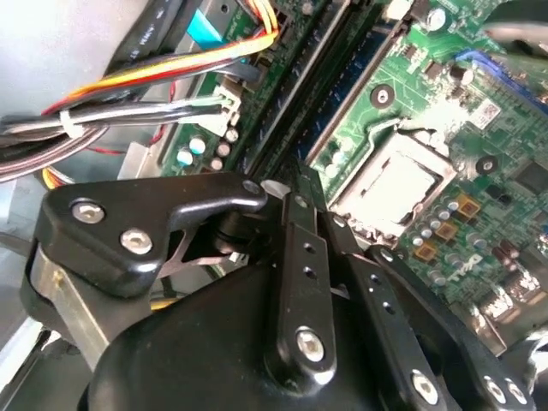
How far away does the small white sticker at (485, 111) sit from the point where this was shot?
A) 0.170 m
B) 0.350 m
C) 0.720 m
=> A
Which one is more in the foreground, the processor socket at (395, 183) or the spot at (331, 387)?
A) the processor socket at (395, 183)
B) the spot at (331, 387)
=> B
How far does the camera sit from the spot at (271, 207)?
A) 0.214 m
B) 0.123 m
C) 0.371 m
D) 0.645 m
=> B
Which is closer: the spot at (56, 58), the spot at (489, 339)?
A) the spot at (56, 58)
B) the spot at (489, 339)
=> A
Please compute the straight-line distance between the spot at (474, 361) and the processor socket at (395, 183).
A) 0.238 m
B) 0.113 m
=> B
Please report the distance between the lens and the spot at (360, 151).
A) 0.361 m
B) 0.180 m
=> B
